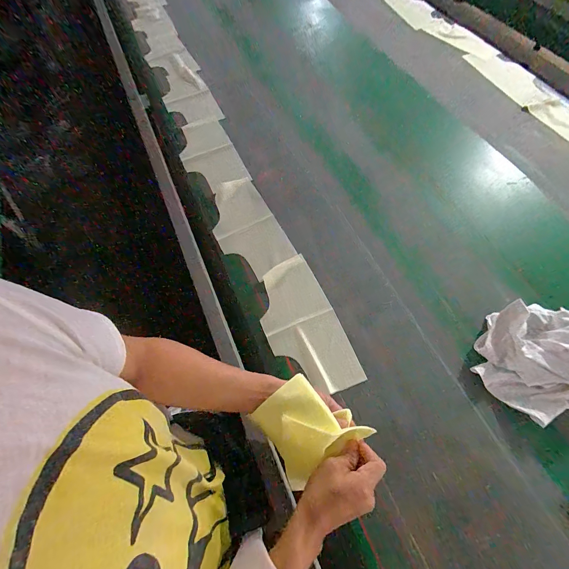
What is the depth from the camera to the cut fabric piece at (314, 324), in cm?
62.1
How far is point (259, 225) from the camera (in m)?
0.714
